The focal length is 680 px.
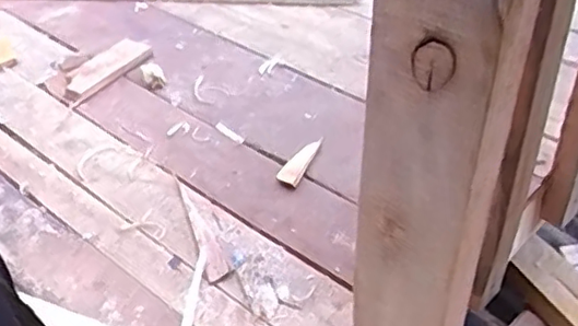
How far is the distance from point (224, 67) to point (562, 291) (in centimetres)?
65.8

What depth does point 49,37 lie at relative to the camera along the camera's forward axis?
127.4cm

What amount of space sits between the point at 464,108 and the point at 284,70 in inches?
29.50

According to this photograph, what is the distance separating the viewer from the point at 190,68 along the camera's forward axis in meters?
1.166

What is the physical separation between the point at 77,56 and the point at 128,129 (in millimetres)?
275

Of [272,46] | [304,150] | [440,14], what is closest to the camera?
[440,14]

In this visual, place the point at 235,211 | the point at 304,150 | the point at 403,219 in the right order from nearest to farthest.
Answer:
the point at 403,219 → the point at 235,211 → the point at 304,150

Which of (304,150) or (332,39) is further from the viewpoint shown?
(332,39)

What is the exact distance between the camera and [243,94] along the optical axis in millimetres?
1084

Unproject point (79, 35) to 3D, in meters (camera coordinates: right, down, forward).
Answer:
(-0.385, -0.234, 1.251)

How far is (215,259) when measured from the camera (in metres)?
0.777

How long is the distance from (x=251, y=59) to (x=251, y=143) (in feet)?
0.882

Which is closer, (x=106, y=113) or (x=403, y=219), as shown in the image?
(x=403, y=219)

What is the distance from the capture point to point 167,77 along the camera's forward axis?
3.711 ft

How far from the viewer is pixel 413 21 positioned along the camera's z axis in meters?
0.420

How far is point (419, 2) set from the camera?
0.410 meters

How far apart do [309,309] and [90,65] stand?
2.176 ft

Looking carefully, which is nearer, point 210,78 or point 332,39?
point 210,78

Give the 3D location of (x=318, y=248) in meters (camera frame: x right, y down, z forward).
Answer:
(0.034, 0.099, 0.781)

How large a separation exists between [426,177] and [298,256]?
0.331m

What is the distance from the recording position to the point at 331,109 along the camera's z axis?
1.061 metres

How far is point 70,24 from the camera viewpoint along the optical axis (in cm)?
128.7

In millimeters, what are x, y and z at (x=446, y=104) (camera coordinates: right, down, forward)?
(99, -37, 427)
